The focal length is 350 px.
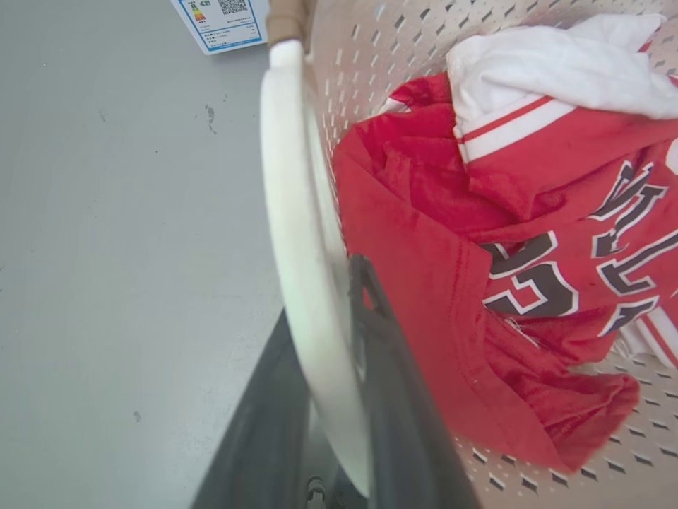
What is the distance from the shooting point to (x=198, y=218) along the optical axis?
29.8cm

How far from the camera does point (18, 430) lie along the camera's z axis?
0.307 metres

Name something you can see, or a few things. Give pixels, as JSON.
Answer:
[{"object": "red jersey", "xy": [531, 213]}, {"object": "crumpled white cloth", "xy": [559, 56]}]

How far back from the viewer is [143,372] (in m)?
0.304

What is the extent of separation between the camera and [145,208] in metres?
0.299

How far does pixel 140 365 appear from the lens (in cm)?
30.4

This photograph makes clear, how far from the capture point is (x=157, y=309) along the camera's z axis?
302mm

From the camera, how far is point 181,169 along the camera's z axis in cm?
29.8

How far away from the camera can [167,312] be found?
0.303 metres
